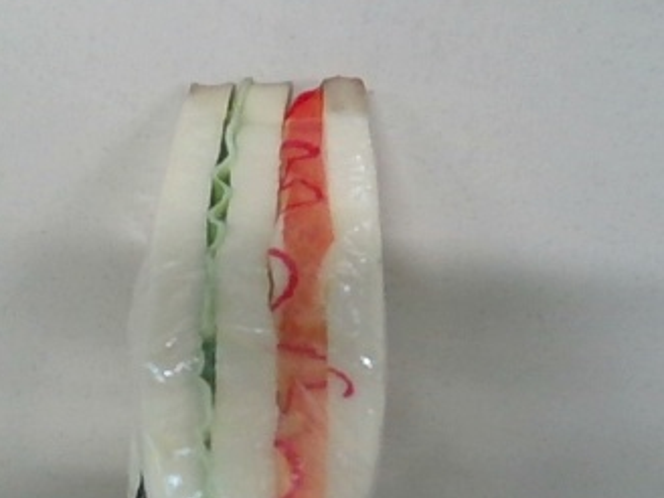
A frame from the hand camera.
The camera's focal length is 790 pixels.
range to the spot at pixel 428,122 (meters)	0.217
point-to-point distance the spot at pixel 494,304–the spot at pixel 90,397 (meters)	0.120
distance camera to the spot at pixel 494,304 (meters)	0.227
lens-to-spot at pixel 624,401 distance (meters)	0.236
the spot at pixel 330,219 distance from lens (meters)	0.176
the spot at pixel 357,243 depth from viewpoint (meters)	0.173
